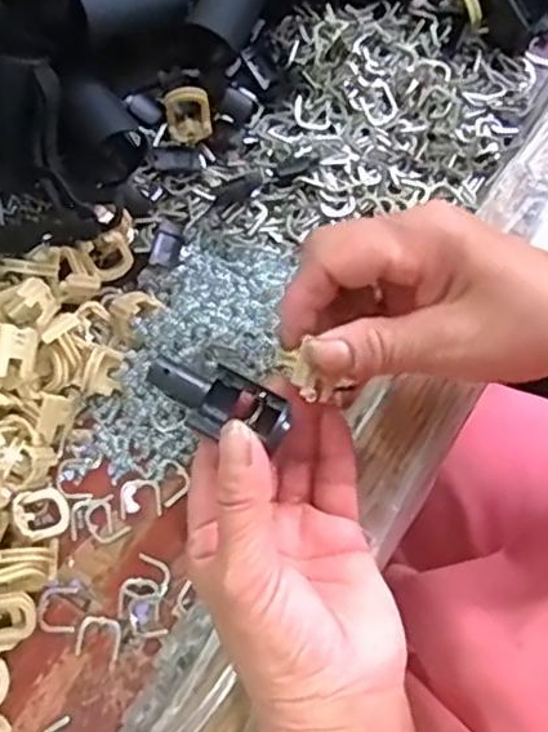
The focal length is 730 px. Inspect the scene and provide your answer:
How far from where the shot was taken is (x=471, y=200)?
36.1cm

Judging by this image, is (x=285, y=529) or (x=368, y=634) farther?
(x=285, y=529)

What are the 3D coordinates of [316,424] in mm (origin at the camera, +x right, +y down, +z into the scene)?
(17, 23, 293)

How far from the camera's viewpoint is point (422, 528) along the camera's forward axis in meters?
0.46

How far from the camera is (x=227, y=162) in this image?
370 millimetres

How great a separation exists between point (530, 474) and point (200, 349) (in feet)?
0.71

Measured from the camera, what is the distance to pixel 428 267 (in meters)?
0.25

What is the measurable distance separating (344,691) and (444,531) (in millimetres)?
226

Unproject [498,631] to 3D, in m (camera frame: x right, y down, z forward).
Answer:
(0.096, 0.114, 0.314)

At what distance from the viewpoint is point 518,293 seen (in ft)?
0.81

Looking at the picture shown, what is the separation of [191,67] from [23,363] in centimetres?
17.4

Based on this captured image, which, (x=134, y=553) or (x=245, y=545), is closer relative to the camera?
(x=245, y=545)

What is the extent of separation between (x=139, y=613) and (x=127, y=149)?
0.21 metres

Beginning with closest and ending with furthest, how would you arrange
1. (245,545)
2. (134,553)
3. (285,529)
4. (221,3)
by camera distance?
(245,545) < (285,529) < (134,553) < (221,3)

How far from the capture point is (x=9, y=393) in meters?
0.32

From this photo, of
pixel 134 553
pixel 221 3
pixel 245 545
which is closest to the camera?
pixel 245 545

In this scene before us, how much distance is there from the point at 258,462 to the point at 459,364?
7.7 cm

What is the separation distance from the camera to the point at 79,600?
322 mm

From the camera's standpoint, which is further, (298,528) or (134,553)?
(134,553)

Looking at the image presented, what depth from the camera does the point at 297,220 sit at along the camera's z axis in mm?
355

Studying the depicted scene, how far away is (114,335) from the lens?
0.34m

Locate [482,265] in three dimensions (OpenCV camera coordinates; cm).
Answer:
(7.0, -3.4, 24.5)

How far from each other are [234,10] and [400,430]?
22.1 cm
